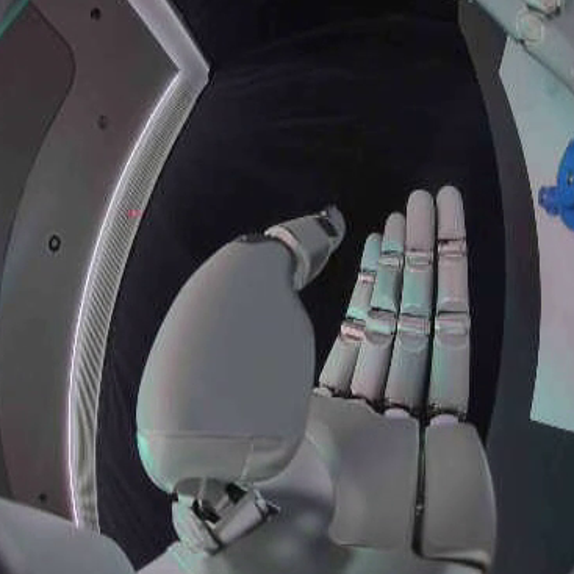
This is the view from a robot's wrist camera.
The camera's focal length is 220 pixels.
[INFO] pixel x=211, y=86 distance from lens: 120.3 cm
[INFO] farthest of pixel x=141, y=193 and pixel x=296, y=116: Pixel x=141, y=193
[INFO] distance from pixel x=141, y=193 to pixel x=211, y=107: 61.6 cm
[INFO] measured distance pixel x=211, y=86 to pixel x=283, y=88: 74.9 cm
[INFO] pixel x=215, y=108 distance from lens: 107.2 cm
